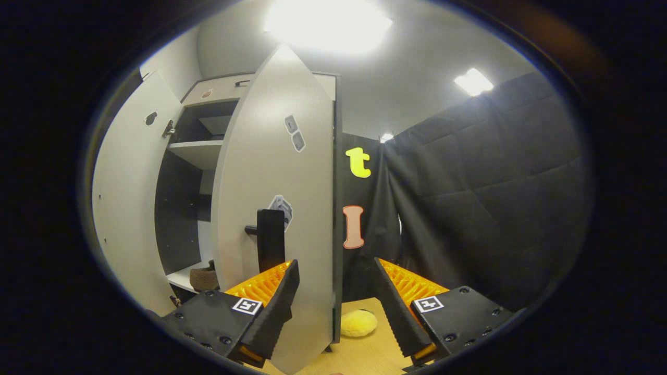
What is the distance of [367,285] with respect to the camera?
95.0cm

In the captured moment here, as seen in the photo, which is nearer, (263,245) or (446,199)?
(263,245)

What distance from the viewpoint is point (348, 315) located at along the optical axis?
0.517 meters

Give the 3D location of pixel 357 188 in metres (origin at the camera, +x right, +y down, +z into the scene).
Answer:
(0.151, -0.021, 1.089)

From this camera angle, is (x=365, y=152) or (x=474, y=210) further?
(x=365, y=152)

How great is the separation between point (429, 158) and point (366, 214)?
56.7cm

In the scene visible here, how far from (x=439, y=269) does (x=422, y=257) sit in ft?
0.474

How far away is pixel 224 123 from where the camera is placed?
48.9 cm

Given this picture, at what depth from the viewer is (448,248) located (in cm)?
66.8

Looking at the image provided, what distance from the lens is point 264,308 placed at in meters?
0.064

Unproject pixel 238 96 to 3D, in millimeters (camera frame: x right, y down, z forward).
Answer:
(-295, -332, 368)

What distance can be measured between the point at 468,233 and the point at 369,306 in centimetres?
72.7

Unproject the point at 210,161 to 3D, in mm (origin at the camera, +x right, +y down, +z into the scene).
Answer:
(-432, -119, 458)

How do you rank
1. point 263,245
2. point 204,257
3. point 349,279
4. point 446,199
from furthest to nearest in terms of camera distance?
point 349,279 → point 446,199 → point 204,257 → point 263,245

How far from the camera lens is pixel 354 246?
0.967m

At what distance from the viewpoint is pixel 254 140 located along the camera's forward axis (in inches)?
6.59

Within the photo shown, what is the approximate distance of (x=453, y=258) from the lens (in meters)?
0.622

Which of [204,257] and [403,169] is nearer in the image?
[204,257]

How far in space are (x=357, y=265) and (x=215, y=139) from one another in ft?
3.679

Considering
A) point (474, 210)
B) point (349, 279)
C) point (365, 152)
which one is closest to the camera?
point (474, 210)

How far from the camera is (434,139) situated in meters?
0.818

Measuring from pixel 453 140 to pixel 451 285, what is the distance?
881 millimetres

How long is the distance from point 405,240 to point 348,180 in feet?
1.925
